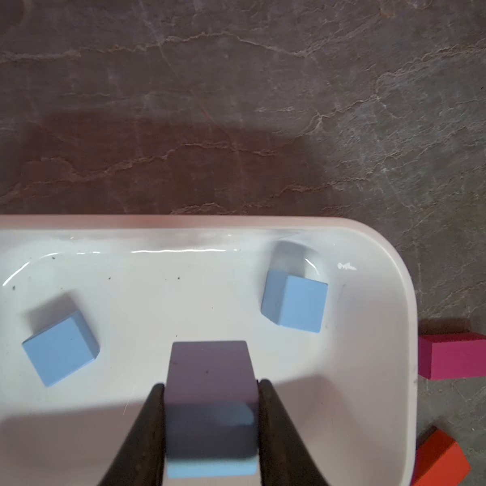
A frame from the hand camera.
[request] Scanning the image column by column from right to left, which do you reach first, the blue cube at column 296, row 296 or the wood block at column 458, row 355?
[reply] the wood block
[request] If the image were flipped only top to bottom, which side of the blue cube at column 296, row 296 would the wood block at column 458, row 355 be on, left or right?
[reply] right
